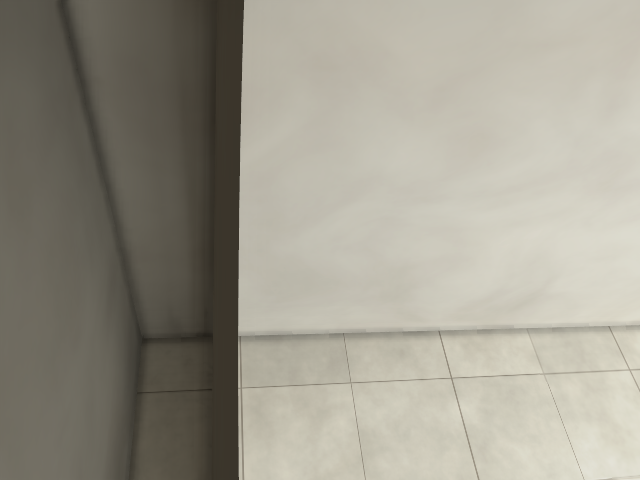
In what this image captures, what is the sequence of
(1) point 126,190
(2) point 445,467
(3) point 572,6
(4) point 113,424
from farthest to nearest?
(2) point 445,467 > (4) point 113,424 > (1) point 126,190 > (3) point 572,6

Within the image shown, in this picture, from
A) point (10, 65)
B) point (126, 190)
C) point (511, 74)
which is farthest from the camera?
point (126, 190)

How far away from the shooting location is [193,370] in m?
1.812

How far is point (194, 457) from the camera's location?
1646mm

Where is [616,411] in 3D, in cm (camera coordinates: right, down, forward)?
(116.2, 67.2, 200.4)

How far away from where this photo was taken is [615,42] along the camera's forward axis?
102.6 centimetres

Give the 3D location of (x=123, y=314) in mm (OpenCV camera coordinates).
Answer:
(-559, 212, 1455)

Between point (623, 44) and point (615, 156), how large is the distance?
365 mm

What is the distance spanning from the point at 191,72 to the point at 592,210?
3.916 feet

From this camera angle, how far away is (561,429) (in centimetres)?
192.0

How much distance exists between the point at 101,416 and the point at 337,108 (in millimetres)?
879

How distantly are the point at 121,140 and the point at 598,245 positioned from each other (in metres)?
1.471

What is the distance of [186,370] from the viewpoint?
1808 mm

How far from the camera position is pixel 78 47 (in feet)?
2.977

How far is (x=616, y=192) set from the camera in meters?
1.442

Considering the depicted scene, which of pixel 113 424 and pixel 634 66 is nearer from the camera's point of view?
pixel 634 66

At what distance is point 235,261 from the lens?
0.023 metres

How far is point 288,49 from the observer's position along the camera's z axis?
0.957 m

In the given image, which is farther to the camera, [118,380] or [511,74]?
[118,380]

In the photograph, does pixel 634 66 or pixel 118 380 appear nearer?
pixel 634 66

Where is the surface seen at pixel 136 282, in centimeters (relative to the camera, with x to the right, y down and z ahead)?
(-55.4, 12.8, 154.5)

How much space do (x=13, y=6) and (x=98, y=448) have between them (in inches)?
36.41

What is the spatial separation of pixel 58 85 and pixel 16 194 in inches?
10.20
